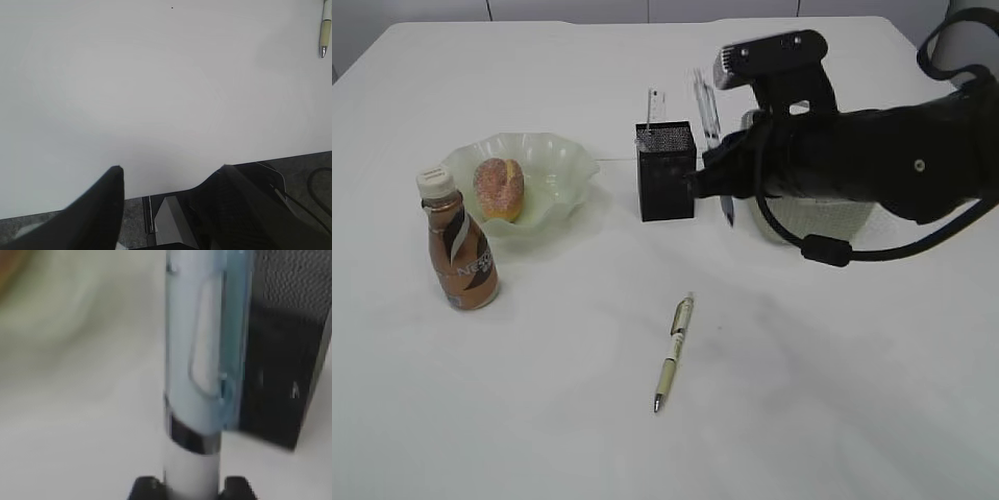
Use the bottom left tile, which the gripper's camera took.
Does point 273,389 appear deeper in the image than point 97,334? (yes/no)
no
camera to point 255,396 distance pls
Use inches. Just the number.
12.1
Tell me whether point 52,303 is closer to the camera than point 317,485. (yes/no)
no
